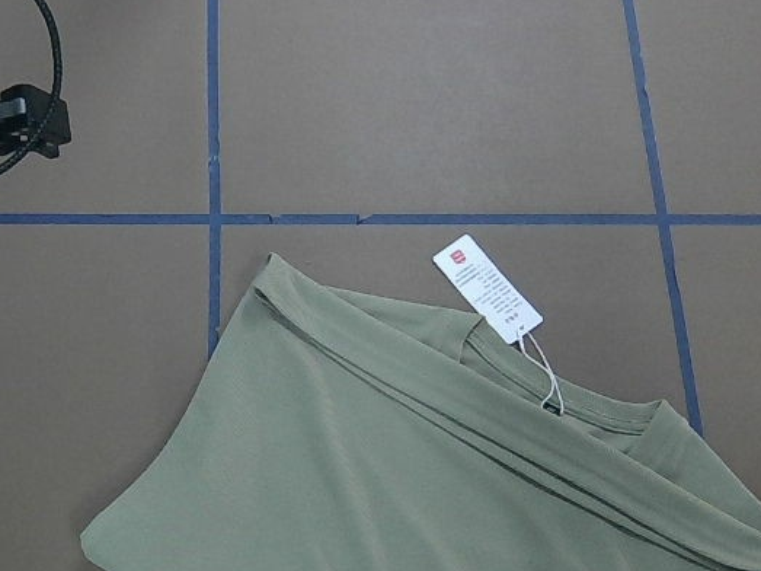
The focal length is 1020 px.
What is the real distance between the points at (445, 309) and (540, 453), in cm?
14.2
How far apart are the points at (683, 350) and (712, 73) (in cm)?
28.5
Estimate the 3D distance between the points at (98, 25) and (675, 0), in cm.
55.9
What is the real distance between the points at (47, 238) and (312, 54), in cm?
30.8
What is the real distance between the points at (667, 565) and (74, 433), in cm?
47.7
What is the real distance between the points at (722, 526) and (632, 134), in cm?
36.3
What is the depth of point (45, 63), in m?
0.956
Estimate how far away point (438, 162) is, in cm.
92.4
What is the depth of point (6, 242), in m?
0.890
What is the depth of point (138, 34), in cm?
96.9
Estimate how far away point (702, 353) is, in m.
0.858
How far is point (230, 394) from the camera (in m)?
0.828
